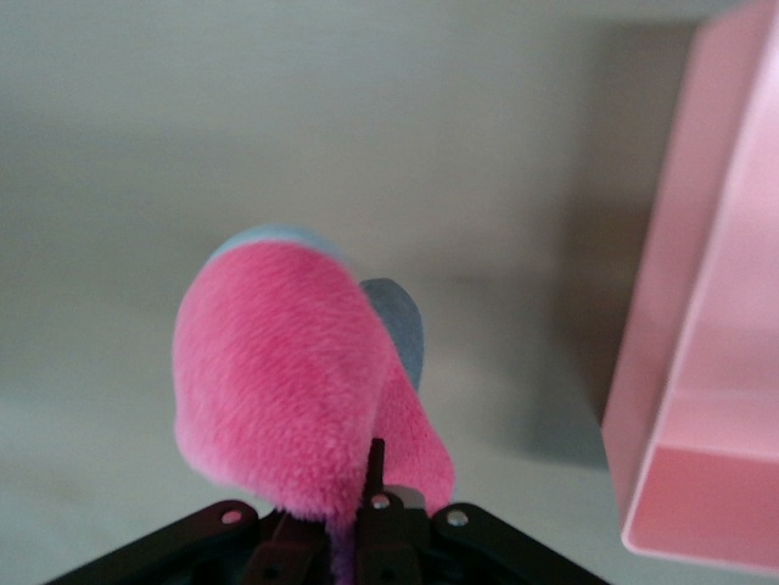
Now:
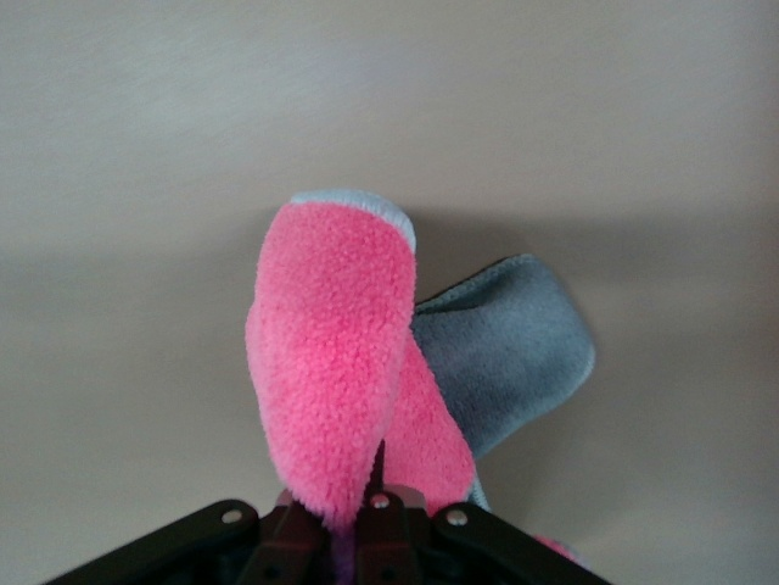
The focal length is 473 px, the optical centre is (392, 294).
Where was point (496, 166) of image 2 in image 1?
[370, 138]
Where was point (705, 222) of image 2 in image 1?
[490, 201]
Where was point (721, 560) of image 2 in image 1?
[475, 414]
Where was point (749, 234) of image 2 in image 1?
[515, 214]
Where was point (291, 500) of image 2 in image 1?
on the gripper
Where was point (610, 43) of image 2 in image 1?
[446, 78]
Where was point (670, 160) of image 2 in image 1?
[473, 158]
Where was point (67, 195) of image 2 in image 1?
[119, 99]
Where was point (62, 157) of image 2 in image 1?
[119, 76]
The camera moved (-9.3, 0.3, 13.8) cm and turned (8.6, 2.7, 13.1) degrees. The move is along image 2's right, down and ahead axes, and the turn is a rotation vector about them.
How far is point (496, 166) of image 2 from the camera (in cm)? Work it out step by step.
Match in image 1: (370, 138)
Lens distortion: small
Corrected for the turn = (370, 138) rotated by (-8.6, -2.7, -13.1) degrees = (323, 224)
Shift in x = 323 - 496 = -173 px
Pixels from centre = 323 - 392 = -69 px
Depth = (focal length · move right - pixels from centre · move ahead) / shift = (473 · (-9.3) - (-69) · 13.8) / (-173) = (-4398.9 - (-952.2)) / (-173) = -3446.7 / (-173) = 19.9 cm
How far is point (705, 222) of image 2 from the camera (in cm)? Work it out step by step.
Match in image 1: (490, 201)
Lens distortion: small
Corrected for the turn = (490, 201) rotated by (-8.6, -2.7, -13.1) degrees = (450, 256)
Shift in x = 450 - 705 = -255 px
Pixels from centre = 450 - 392 = 58 px
Depth = (focal length · move right - pixels from centre · move ahead) / shift = (473 · (-9.3) - 58 · 13.8) / (-255) = (-4398.9 - 800.4) / (-255) = -5199.3 / (-255) = 20.4 cm
